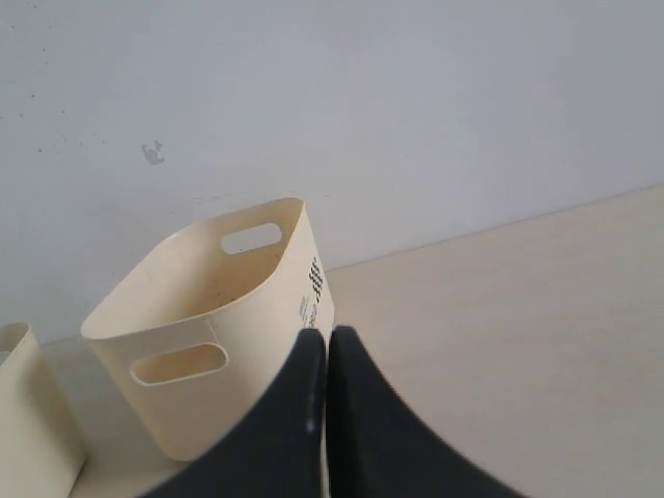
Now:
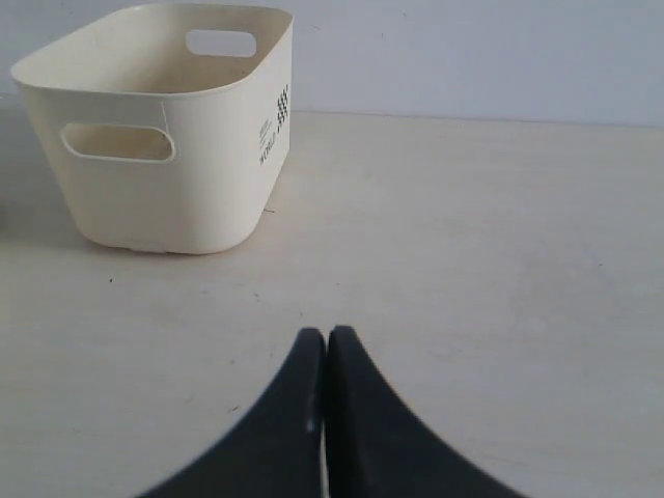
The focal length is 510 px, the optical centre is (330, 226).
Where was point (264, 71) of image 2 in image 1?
[287, 260]
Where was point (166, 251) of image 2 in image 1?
hidden
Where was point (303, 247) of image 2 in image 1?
hidden
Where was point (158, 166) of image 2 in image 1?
[217, 374]
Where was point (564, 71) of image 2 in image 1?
[563, 160]
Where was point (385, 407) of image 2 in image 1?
on the gripper
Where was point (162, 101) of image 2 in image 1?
[207, 318]
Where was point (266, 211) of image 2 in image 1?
hidden
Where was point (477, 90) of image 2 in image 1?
[490, 202]
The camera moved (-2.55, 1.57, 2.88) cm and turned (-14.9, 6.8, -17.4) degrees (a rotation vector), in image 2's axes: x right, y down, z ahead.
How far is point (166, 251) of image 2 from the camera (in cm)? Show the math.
In image 1: hidden, so can't triangulate
Estimated depth ~ 40.8 cm
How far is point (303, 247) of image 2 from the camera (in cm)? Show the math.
In image 1: hidden, so can't triangulate
Estimated depth ~ 42.3 cm
